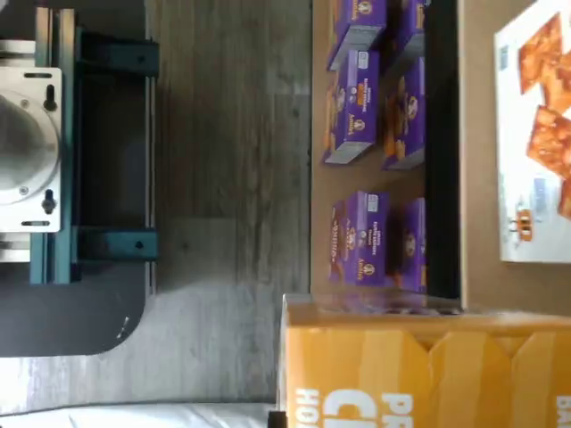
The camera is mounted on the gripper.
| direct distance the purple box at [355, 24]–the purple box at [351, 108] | 12.8 centimetres |
